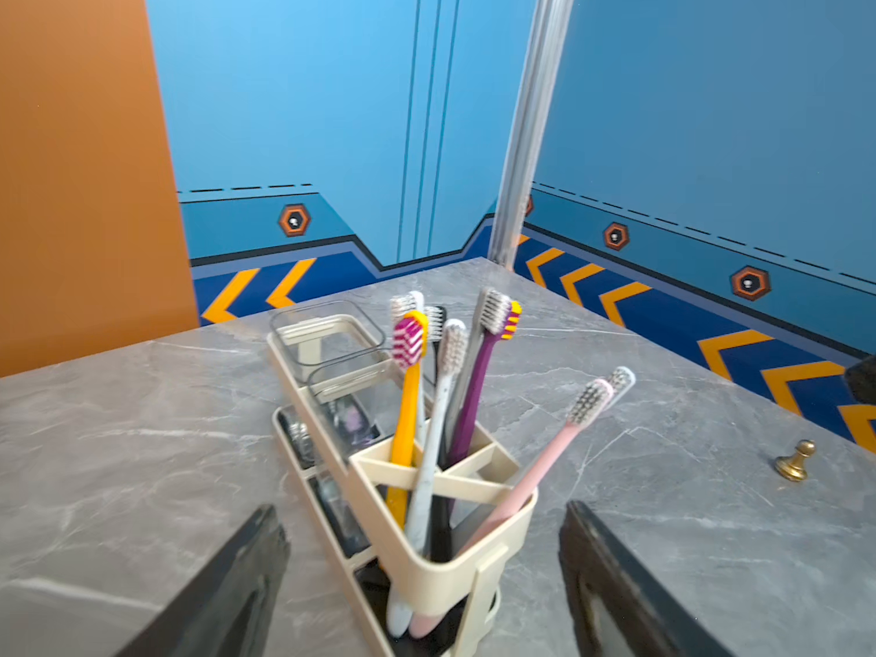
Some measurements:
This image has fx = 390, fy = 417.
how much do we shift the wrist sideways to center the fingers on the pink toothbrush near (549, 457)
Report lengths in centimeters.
Right by 5.9 centimeters.
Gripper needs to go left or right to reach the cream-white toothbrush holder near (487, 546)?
Right.
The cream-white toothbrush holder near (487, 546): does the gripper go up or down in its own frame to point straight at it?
Down.
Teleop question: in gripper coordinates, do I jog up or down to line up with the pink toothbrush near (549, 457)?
Down.
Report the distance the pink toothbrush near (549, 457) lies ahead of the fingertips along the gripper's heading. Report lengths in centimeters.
Roughly 7.0 centimeters.
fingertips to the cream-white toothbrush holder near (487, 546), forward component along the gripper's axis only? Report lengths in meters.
Roughly 0.051 meters.
